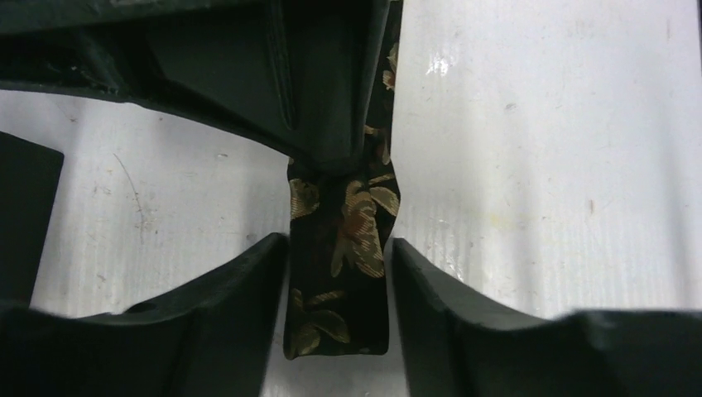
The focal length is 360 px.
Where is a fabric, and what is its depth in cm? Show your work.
Position in the image: (344, 207)
Edges: (288, 179), (396, 181)
Size in the image = √((396 - 288)² + (181 - 179)²) = 108 px
Physical size ≈ 4.1 cm
Distance = focal length × physical size / size in the image = 360 × 4.1 / 108 = 13.7 cm
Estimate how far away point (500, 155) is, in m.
0.161
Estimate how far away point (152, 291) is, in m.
0.149
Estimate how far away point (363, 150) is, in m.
0.131
